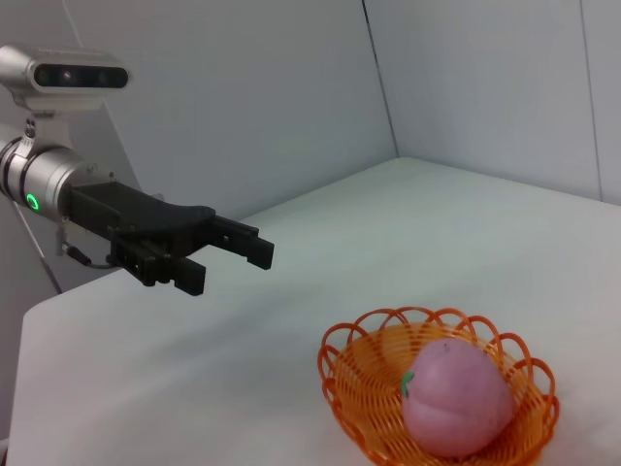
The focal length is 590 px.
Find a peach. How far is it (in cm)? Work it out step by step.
Position in the image: (456, 396)
Endpoints: (408, 429), (497, 366)
Apparent span = √((497 − 408)² + (429 − 366)²) = 109 px
Real span ≈ 6.2 cm
Depth = focal length × real span ÷ apparent span = 590 × 6.2 ÷ 109 = 33.6 cm
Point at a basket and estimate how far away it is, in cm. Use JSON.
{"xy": [359, 362], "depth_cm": 41.4}
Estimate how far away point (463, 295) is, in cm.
50.4
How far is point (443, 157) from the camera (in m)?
0.851
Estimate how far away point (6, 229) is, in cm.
110.3
